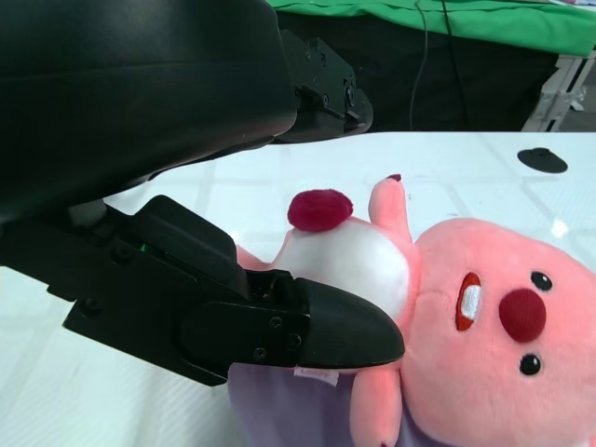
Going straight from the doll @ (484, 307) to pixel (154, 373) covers 8.0 inches.
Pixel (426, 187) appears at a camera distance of 16.5 inches.
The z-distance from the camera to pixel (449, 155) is 18.9 inches.
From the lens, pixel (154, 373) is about 9.4 inches away.
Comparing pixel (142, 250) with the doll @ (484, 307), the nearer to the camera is pixel (142, 250).
